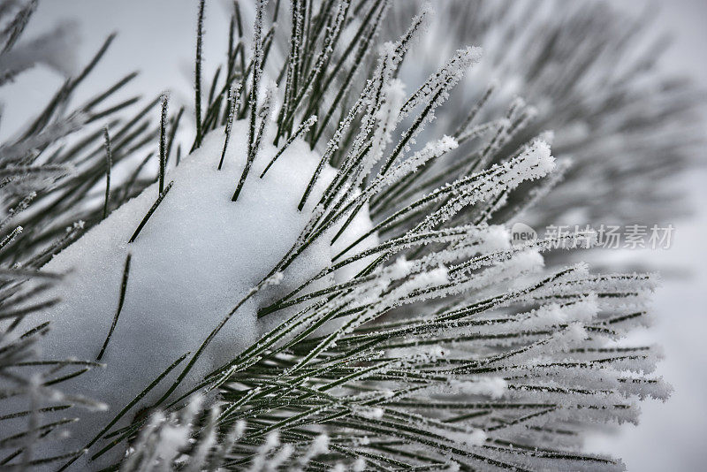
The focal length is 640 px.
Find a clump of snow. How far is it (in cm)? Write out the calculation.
Pixel: (185, 272)
Opposite edges: (49, 442), (317, 158)
Apparent size = sqrt((317 - 49)^2 + (442 - 158)^2) = 390 px
Actual size ≈ 9.5 cm
Distance from the camera = focal length * actual size / apparent size = 640 * 9.5 / 390 = 15.6 cm
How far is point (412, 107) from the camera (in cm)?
15.5
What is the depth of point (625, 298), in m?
0.159
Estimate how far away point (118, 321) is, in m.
0.149
